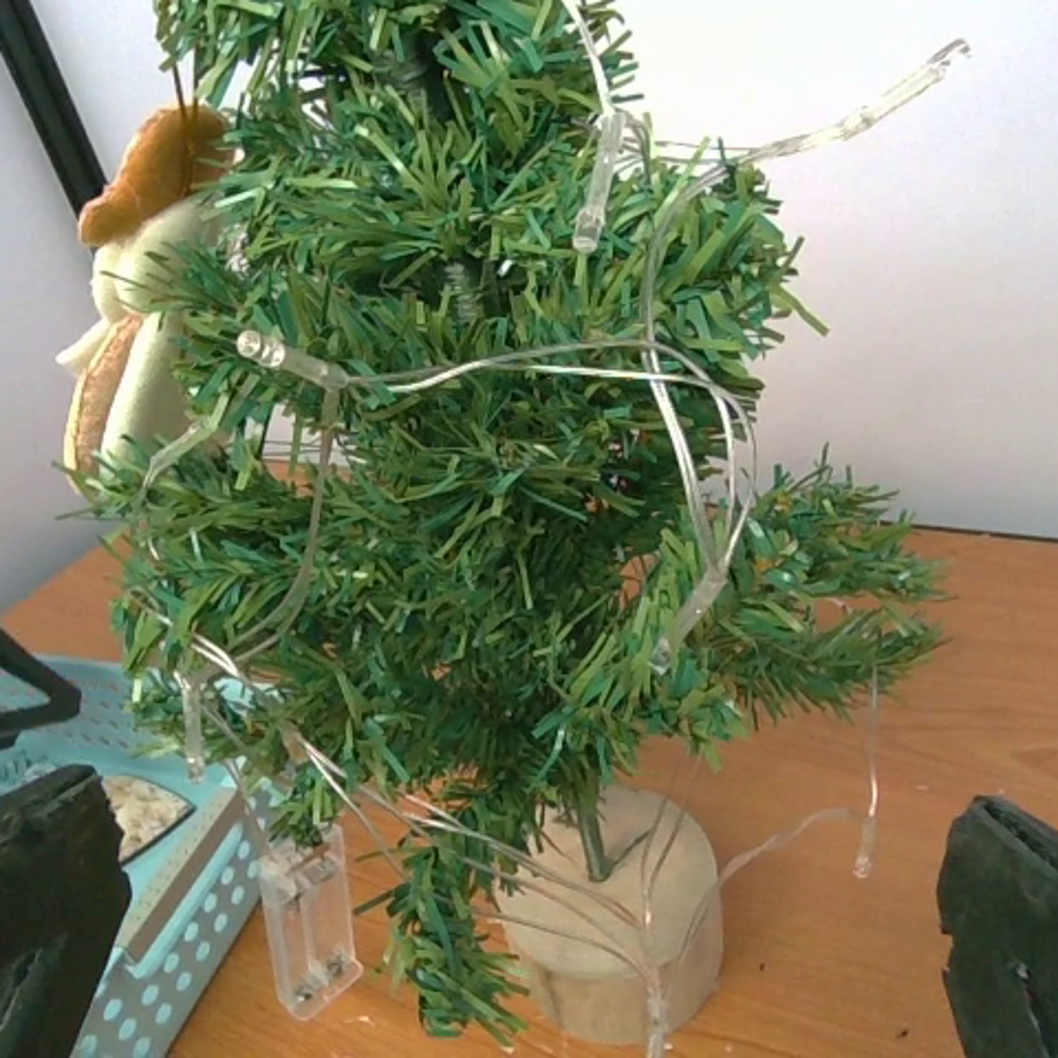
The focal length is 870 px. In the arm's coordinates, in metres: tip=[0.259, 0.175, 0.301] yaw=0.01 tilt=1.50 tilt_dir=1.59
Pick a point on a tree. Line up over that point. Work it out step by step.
Tree: at (461, 649)
Going straight down, the gripper lands: below the picture
Gap right in the picture ≈ -0.034 m
Gap up in the picture ≈ 0.122 m
Picture right, in the arm's axes = (cos(yaw), sin(yaw)) = (cos(0.01), sin(0.01)) = (1.000, 0.010)
Picture up, in the arm's axes = (-sin(yaw), cos(yaw)) = (-0.010, 1.000)
Move = gap right · picture right + gap up · picture up = -0.034 · (1.000, 0.010) + 0.122 · (-0.010, 1.000) = (-0.035, 0.122) m
Target = tip + move = (0.259, 0.175) + (-0.035, 0.122) = (0.224, 0.297) m
Length of the move = √((-0.035)² + 0.122²) = 0.127 m
Lined up before moving (within 0.02 m)? 0.127 ≥ 0.02, so no
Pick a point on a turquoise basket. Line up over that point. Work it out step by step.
Turquoise basket: at (197, 880)
Going straight down, the gripper lands: below the picture
Gap right in the picture ≈ -0.194 m
Gap up in the picture ≈ 0.178 m
Picture right, in the arm's axes = (cos(yaw), sin(yaw)) = (cos(0.01), sin(0.01)) = (1.000, 0.010)
Picture up, in the arm's axes = (-sin(yaw), cos(yaw)) = (-0.010, 1.000)
Move = gap right · picture right + gap up · picture up = -0.194 · (1.000, 0.010) + 0.178 · (-0.010, 1.000) = (-0.196, 0.176) m
Target = tip + move = (0.259, 0.175) + (-0.196, 0.176) = (0.063, 0.351) m
Length of the move = √((-0.196)² + 0.176²) = 0.263 m
Lined up before moving (within 0.02 m)? 0.263 ≥ 0.02, so no
